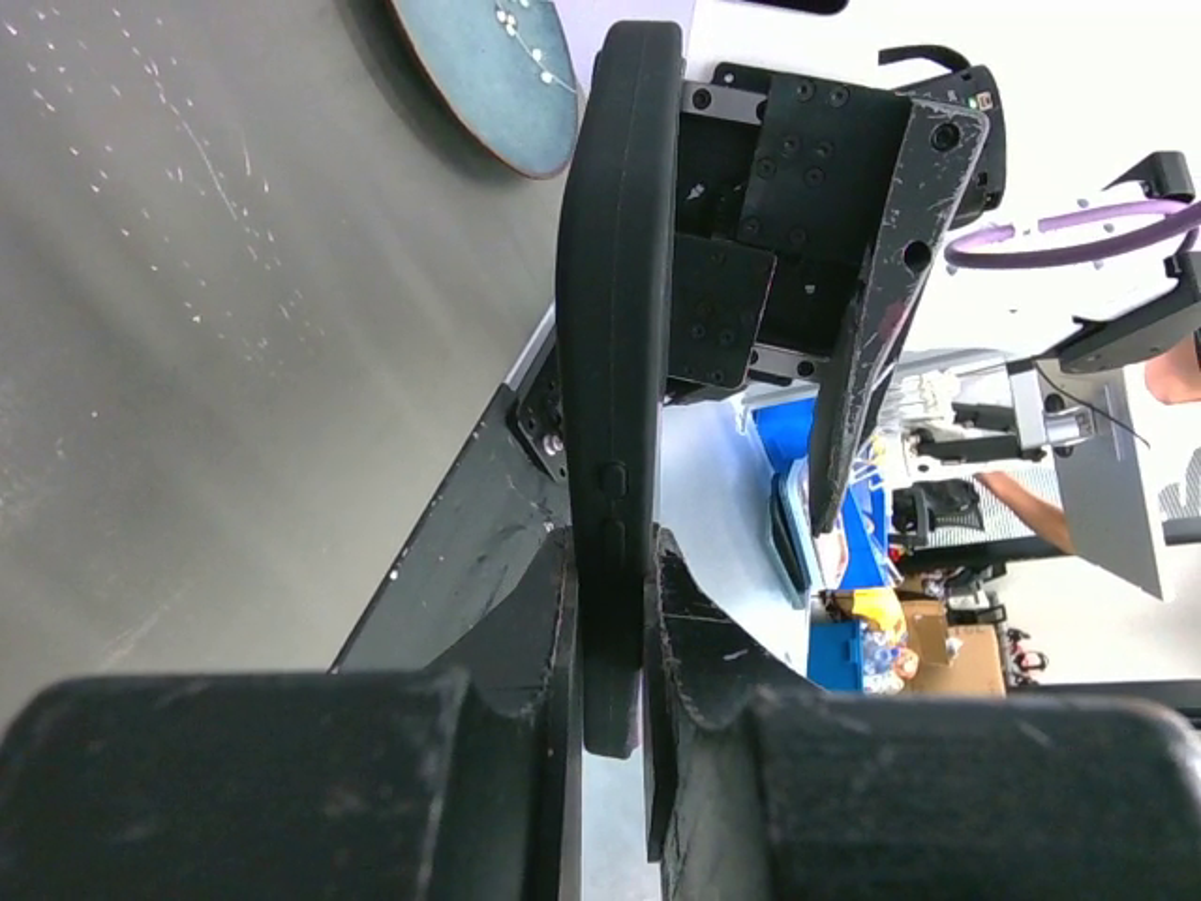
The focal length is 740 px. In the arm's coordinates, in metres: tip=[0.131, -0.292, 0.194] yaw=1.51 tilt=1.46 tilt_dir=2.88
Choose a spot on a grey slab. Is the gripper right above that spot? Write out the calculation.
Grey slab: at (276, 286)
Going straight down, the gripper lands at: (127, 641)
Error right in the picture ≈ 0.015 m
Error up in the picture ≈ 0.152 m
Picture right, in the arm's axes = (cos(yaw), sin(yaw)) = (cos(1.51), sin(1.51)) = (0.061, 0.998)
Picture up, in the arm's axes = (-sin(yaw), cos(yaw)) = (-0.998, 0.061)
Move = error right × picture right + error up × picture up = 0.015 × (0.061, 0.998) + 0.152 × (-0.998, 0.061) = (-0.151, 0.024) m
Goal = tip + move = (0.131, -0.292) + (-0.151, 0.024) = (-0.020, -0.268) m
Length of the move = √((-0.151)² + 0.024²) = 0.153 m
Lined up (within 0.02 m)? 0.153 ≥ 0.02, so no
